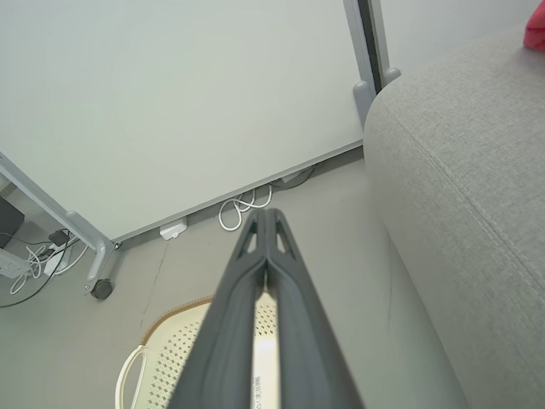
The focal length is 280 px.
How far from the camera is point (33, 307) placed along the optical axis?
997 mm

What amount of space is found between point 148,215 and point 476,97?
0.891 meters

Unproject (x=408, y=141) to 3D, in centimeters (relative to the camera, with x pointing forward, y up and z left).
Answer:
(32.2, 7.3, -15.8)

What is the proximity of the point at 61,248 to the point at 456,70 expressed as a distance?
150.4cm

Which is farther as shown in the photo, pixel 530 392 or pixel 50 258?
pixel 50 258

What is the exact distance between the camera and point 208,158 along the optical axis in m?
0.788

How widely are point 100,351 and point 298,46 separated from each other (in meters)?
0.923

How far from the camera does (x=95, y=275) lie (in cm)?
85.6

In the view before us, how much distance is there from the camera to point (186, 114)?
27.59 inches

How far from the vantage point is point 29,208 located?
1897 millimetres

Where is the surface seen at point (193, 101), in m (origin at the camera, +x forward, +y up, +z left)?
(0.682, 0.256, 0.199)

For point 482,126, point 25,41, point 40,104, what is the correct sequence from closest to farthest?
1. point 482,126
2. point 25,41
3. point 40,104

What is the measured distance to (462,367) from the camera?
27.1 cm

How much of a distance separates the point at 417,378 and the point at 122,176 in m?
0.844

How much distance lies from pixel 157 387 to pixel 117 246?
68.5cm

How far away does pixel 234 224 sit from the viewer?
0.874 meters

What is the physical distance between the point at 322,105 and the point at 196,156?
371mm

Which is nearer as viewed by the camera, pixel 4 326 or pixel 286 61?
pixel 286 61

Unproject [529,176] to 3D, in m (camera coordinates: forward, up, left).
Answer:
(0.203, 0.021, -0.193)

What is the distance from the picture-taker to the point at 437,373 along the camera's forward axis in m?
0.418

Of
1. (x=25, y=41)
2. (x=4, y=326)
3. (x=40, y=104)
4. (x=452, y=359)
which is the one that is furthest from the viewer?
(x=4, y=326)

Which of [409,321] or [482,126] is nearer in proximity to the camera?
[482,126]

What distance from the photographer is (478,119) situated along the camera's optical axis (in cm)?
26.3
